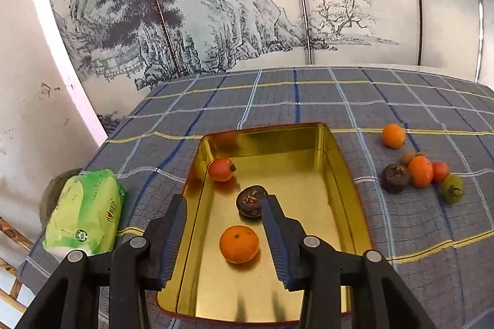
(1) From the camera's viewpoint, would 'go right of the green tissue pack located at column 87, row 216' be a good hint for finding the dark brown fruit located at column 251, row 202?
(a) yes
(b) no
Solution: a
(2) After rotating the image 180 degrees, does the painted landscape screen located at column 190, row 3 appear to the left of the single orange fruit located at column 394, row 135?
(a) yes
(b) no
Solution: b
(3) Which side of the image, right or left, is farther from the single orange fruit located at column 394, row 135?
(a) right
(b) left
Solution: b
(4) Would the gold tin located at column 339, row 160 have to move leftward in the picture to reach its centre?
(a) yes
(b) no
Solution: a
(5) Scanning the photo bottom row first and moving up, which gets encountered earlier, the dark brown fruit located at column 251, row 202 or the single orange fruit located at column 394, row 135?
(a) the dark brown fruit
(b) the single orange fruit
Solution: a
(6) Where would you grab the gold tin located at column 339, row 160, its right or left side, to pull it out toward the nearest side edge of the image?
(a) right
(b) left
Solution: a
